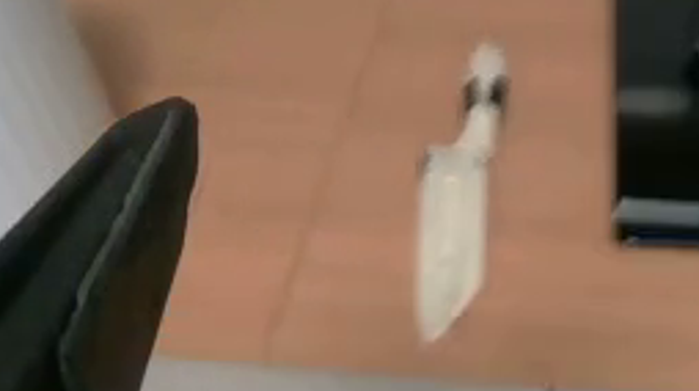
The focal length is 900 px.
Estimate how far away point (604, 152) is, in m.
0.605
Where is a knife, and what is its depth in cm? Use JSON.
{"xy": [458, 194], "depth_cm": 56.4}
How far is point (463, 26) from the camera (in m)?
0.730
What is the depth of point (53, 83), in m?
0.515
